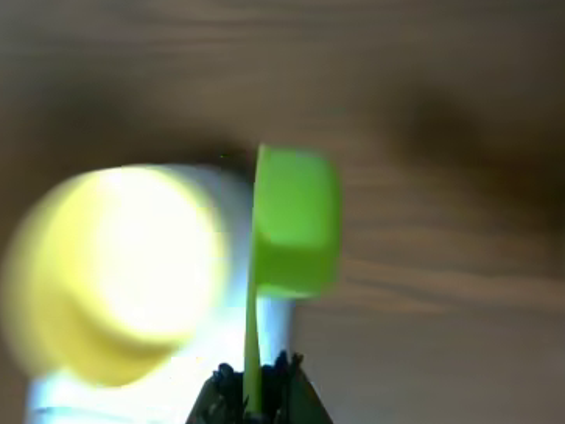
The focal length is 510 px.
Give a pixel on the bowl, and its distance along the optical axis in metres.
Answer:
(119,275), 0.300 metres

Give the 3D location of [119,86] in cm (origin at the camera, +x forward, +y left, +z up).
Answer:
(39.6, 13.0, 9.9)

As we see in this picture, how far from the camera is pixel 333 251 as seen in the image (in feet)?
0.436

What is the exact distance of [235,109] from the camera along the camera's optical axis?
36.6 cm

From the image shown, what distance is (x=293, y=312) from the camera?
316 mm

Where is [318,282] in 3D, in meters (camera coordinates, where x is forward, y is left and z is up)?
(0.131, -0.009, -0.018)

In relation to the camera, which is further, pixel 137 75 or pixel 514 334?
pixel 137 75

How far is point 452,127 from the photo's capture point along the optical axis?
1.074 ft

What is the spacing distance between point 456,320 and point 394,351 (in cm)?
3.9

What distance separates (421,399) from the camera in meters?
0.286

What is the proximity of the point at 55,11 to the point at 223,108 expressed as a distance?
19.8 centimetres

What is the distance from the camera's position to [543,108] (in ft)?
1.045

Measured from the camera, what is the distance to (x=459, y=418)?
279 millimetres

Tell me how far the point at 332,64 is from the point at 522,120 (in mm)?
126

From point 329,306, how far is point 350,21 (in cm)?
20.0

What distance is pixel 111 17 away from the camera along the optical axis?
41.9 centimetres

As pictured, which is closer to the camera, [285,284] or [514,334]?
[285,284]

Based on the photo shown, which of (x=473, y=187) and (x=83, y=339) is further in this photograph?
(x=473, y=187)

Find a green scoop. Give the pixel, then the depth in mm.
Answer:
(293,222), 130 mm
